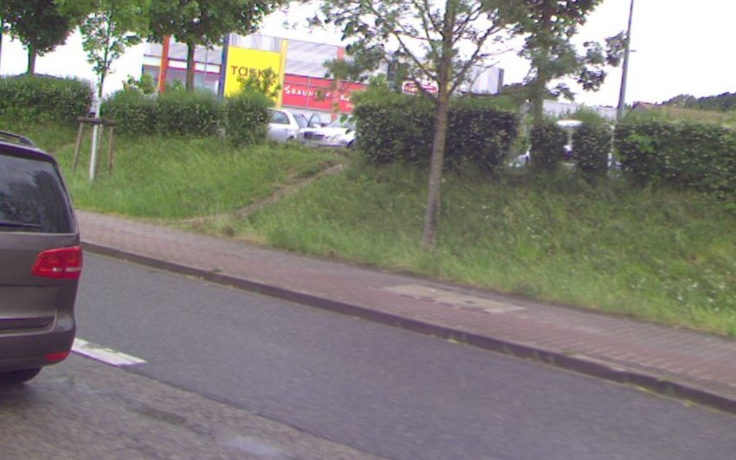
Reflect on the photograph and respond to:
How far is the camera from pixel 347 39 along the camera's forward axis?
46.9ft

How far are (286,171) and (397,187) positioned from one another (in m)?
3.55

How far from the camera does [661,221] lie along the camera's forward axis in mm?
14669

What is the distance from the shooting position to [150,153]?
22.7 metres

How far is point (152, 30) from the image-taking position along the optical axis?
24.1m

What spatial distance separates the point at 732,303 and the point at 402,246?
539 centimetres

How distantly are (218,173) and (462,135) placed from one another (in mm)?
6218

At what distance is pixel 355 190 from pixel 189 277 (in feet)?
23.1

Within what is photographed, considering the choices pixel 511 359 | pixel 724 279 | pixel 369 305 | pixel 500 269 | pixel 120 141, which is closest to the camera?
pixel 511 359

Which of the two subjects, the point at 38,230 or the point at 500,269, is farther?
the point at 500,269

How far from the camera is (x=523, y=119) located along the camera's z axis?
17.7 m

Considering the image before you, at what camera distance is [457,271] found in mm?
13111

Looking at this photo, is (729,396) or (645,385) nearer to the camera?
(729,396)

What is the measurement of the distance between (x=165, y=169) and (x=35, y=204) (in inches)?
634

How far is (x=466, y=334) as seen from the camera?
8651 millimetres

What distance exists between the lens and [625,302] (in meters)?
11.4

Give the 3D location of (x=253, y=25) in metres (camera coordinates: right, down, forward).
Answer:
(-3.30, -5.77, 25.40)

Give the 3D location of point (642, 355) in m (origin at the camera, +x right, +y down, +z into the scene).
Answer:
(2.73, 1.20, 8.29)

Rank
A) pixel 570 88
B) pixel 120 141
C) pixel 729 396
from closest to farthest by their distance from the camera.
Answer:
pixel 729 396 → pixel 570 88 → pixel 120 141

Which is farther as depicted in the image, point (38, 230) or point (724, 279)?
point (724, 279)

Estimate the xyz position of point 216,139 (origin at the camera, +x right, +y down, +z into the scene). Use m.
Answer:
(-3.81, -2.24, 22.37)

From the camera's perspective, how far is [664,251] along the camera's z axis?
13.7 m

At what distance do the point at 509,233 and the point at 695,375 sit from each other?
7617 mm
